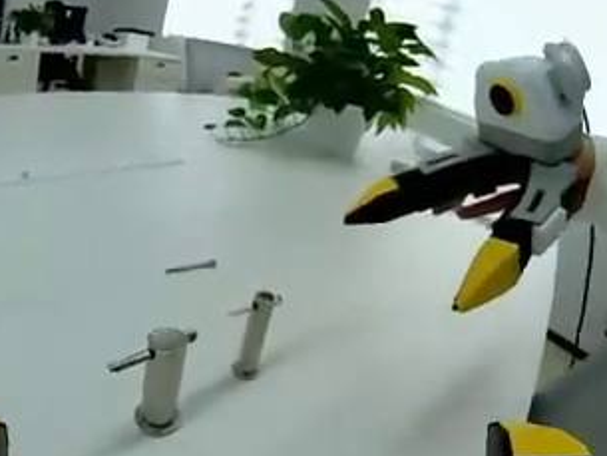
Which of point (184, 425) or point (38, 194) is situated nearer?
point (184, 425)

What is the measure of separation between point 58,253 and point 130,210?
124mm

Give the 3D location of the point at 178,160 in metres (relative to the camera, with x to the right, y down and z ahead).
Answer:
(-0.196, -0.109, 0.640)

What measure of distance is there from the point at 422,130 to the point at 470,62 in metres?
0.520

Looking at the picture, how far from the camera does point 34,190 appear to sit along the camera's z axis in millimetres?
419

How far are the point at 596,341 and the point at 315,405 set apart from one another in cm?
243.2

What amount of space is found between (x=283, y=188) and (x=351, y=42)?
454 mm

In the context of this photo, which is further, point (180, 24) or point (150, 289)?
point (180, 24)

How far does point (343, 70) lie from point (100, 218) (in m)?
0.620

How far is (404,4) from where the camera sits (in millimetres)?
2387

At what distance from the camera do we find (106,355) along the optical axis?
24.4cm

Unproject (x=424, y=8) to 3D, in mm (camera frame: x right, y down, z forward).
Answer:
(802, -1361, 2318)

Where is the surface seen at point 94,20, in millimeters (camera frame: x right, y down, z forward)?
(-2597, -2744, 4493)

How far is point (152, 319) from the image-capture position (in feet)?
0.958

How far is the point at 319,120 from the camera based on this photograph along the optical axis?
892mm

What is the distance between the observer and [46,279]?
0.289m

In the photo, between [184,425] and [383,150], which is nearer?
[184,425]

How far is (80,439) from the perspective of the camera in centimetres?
18.1

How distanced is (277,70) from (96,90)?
310.2cm

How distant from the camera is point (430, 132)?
7.913 feet

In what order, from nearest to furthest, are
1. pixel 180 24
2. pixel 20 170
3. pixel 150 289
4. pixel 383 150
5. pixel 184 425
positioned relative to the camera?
pixel 184 425 < pixel 150 289 < pixel 20 170 < pixel 383 150 < pixel 180 24

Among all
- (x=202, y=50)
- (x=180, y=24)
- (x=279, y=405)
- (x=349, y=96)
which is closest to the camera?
(x=279, y=405)

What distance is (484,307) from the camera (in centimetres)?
46.8
